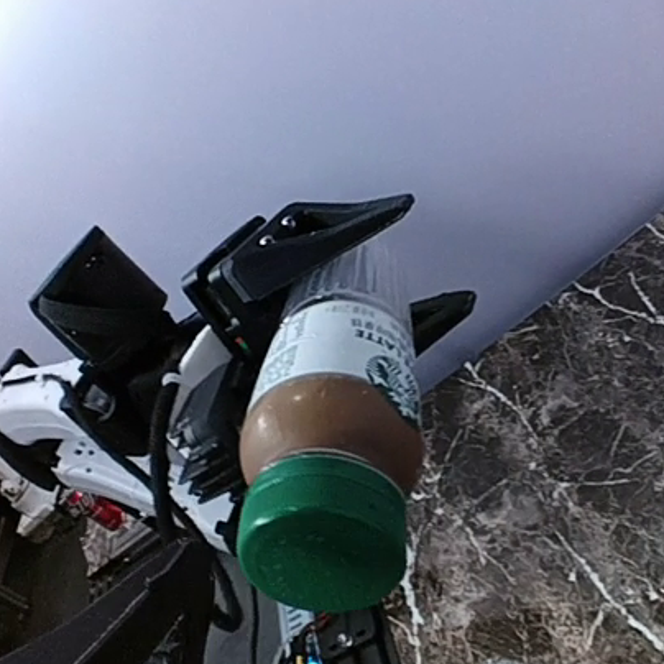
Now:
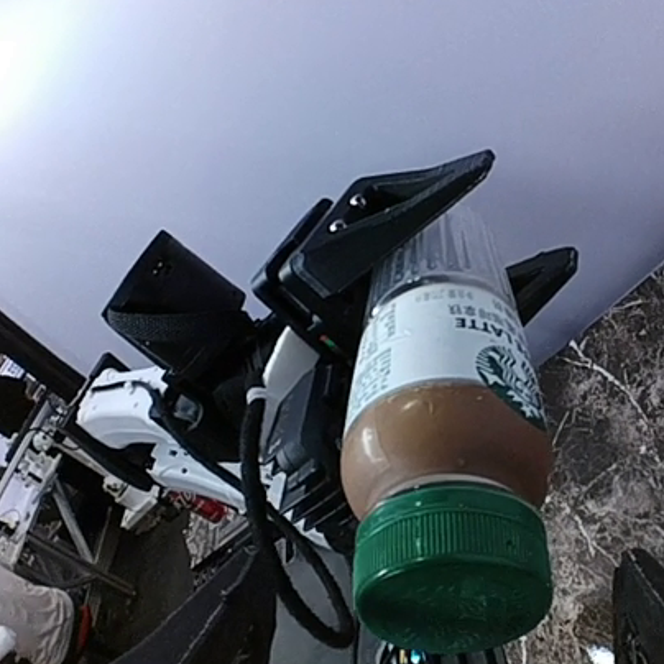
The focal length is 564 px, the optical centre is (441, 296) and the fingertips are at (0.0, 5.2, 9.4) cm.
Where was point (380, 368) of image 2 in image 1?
[285, 361]
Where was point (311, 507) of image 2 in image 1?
[208, 480]
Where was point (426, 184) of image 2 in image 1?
[351, 216]
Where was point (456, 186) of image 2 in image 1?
[376, 221]
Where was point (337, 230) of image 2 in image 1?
[266, 244]
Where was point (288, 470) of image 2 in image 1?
[192, 444]
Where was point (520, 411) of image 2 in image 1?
[397, 410]
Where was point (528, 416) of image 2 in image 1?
[403, 415]
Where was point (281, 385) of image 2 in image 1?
[195, 374]
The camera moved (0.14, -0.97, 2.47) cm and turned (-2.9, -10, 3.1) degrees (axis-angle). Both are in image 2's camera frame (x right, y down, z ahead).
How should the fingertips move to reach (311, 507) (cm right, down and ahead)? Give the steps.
Same point in image 1: (208, 480)
Lens distortion: significant, but it mostly cancels in the depth
Corrected for the turn = (208, 480) rotated by (2.9, 10, -3.1) degrees = (328, 449)
Parallax in y = 449 - 507 = -58 px
Pixels from centre = 449 - 296 = 153 px
Depth = (focal length * move down - pixels from centre * move ahead) / parallax = (564 * (-0.97) - 153 * 2.47) / (-58) = (-547.08 - 377.91) / (-58) = -924.99 / (-58) = 15.9 cm
Right of the camera ≈ -3.9 cm
Down from the camera ≈ 6.4 cm
From the fingertips = (right, down, depth) - fingertips = (-3.9, 6.4, 15.9) - (0.0, 5.2, 9.4) = (-3.9, 1.2, 6.5) cm
Between the fingers? no
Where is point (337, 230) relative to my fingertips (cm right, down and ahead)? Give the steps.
Same point in image 1: (266, 244)
Lens distortion: too large to triangulate
Estimated depth ≈ 20.6 cm
Right of the camera = (x - centre x) * depth / focal length = (337 - 441) * 20.6 / 564 = -3.8 cm
Down from the camera = (y - centre y) * depth / focal length = (230 - 296) * 20.6 / 564 = -2.4 cm
From the fingertips = (right, down, depth) - fingertips = (-3.8, -2.4, 20.6) - (0.0, 5.2, 9.4) = (-3.8, -7.6, 11.2) cm
Between the fingers? no
